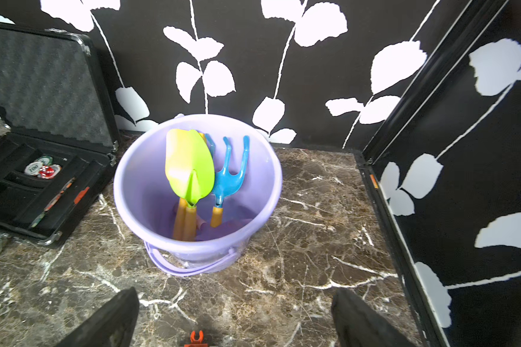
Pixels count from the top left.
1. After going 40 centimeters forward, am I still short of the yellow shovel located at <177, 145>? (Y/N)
N
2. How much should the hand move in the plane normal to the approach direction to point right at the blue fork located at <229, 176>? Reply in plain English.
Aligning the claw with the blue fork located at <229, 176> in the gripper frame takes 0.8 centimeters to the left and 5.1 centimeters down.
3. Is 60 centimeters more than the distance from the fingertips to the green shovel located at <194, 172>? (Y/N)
Y
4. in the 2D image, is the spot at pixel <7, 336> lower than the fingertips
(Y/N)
Y.
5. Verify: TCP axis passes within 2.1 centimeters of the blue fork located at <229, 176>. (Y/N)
N
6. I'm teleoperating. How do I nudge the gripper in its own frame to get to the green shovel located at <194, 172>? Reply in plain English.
Move 6.2 centimeters to the left, 3.6 centimeters down and 21.9 centimeters forward.
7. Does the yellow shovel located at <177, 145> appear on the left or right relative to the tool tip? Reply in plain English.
The answer is left.
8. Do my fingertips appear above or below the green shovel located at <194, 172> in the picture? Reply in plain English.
In the picture, the fingertips are below the green shovel located at <194, 172>.
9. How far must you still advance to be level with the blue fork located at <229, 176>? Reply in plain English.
Roughly 24.1 centimeters.
